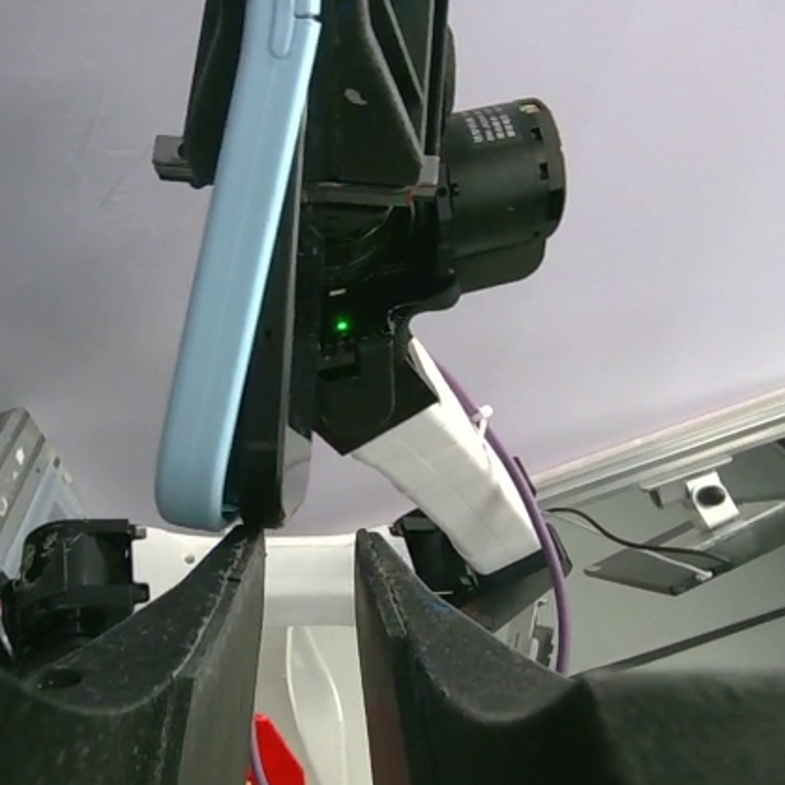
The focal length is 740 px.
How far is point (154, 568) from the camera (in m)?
0.47
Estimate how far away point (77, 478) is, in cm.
77.3
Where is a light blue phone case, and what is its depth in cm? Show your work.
Position in the image: (281, 29)
Edges: (199, 254), (269, 267)
Apparent size = sqrt((269 - 199)**2 + (267 - 254)**2) = 71 px
Real size ~ 1.2 cm
Depth = focal length * real size / apparent size = 740 * 1.2 / 71 = 12.5 cm
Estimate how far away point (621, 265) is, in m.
0.69
